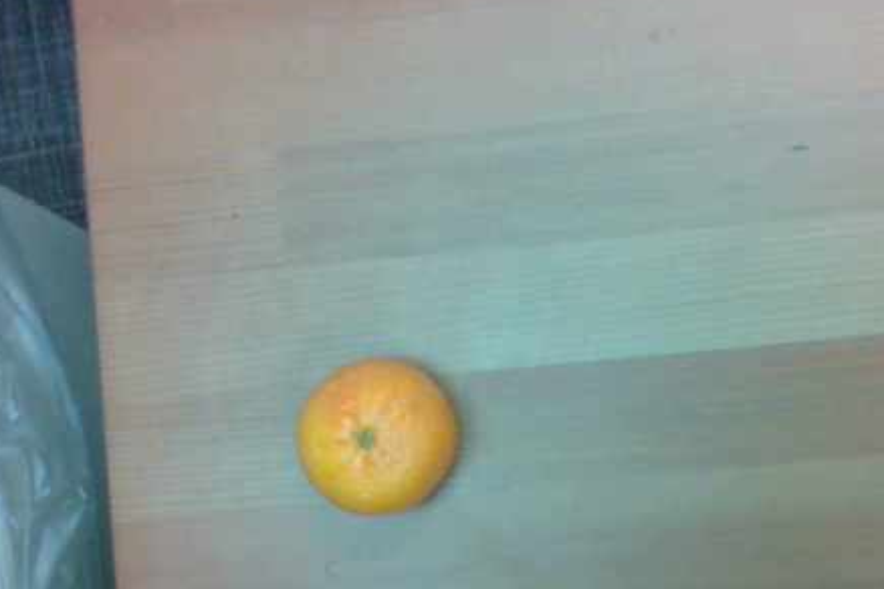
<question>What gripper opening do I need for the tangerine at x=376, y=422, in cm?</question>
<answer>5.1 cm</answer>
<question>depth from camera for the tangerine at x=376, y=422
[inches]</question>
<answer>15.4 in</answer>
